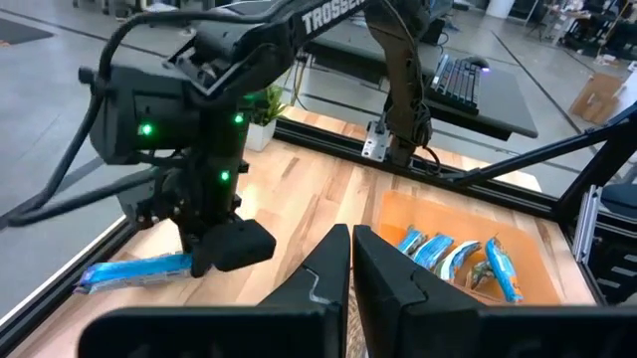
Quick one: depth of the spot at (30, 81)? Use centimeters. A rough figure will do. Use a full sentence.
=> The spot at (30, 81) sits 231cm from the camera.
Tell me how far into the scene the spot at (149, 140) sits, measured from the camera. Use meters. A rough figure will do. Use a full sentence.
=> The estimated depth of the spot at (149, 140) from the camera is 0.24m.
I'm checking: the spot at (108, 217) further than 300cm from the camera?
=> no
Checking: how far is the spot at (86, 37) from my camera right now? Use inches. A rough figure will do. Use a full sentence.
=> Relative to the camera, the spot at (86, 37) sits at a depth of 121in.
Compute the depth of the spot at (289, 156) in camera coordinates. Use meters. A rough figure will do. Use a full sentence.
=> The camera is separated from the spot at (289, 156) by 0.70m.
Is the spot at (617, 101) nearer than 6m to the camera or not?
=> yes
